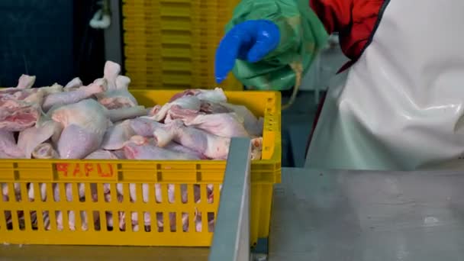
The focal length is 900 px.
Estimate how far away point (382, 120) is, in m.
2.286
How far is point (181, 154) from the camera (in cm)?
178.2
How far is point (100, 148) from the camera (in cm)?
180.3
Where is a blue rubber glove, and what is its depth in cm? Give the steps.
Location: (246, 45)
Opposite edges: (215, 66), (275, 24)
Span in pixels = √((275 − 215)² + (66 − 24)²) = 73 px
Real span ≈ 16.0 cm
Depth = focal length × real span / span in pixels = 900 × 16.0 / 73 = 197.3 cm
